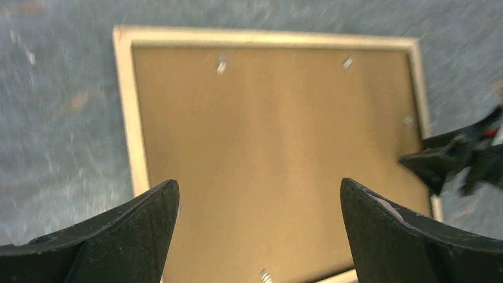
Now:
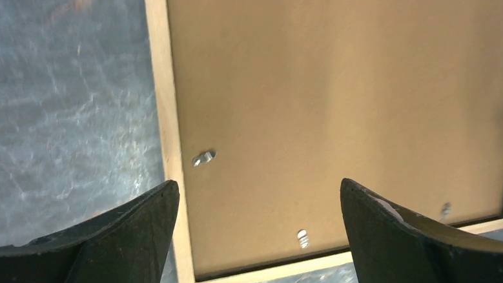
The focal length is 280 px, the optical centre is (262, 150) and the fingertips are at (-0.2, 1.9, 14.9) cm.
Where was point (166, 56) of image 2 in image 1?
[138, 134]
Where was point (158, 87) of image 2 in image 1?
[132, 159]
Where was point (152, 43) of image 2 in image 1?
[130, 127]
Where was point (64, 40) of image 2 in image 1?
[60, 131]
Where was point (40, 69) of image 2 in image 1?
[39, 154]
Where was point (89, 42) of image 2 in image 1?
[80, 131]
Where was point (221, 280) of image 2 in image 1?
out of view
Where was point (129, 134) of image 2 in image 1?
[111, 199]
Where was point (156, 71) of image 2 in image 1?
[130, 147]
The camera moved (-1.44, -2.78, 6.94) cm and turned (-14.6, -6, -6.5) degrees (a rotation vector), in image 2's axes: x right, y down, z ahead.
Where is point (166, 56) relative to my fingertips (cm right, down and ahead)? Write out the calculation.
Match in image 1: (138, 134)
Lens distortion: small
Without the rotation = (138, 134) rotated by (14.6, 6, 6.5) degrees = (173, 49)
Shift in x = 173 − 166 = 7 px, too small to triangulate
Depth ≈ 22.7 cm
Right of the camera = (x − centre x) × depth ÷ focal length = (166 − 262) × 22.7 ÷ 280 = -7.8 cm
Down from the camera = (y − centre y) × depth ÷ focal length = (56 − 150) × 22.7 ÷ 280 = -7.6 cm
Offset = (right, down, depth) − fingertips = (-7.8, -7.6, 22.7) − (-0.2, 1.9, 14.9) = (-7.6, -9.5, 7.8) cm
Between the fingers? no
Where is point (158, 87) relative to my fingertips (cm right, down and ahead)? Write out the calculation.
Match in image 1: (132, 159)
Lens distortion: small, but the shift is too small to rely on once the turn is undone
Depth ≈ 23.0 cm
Right of the camera = (x − centre x) × depth ÷ focal length = (158 − 262) × 23.0 ÷ 280 = -8.5 cm
Down from the camera = (y − centre y) × depth ÷ focal length = (87 − 150) × 23.0 ÷ 280 = -5.2 cm
Offset = (right, down, depth) − fingertips = (-8.5, -5.2, 23.0) − (-0.2, 1.9, 14.9) = (-8.3, -7.1, 8.1) cm
Between the fingers? no
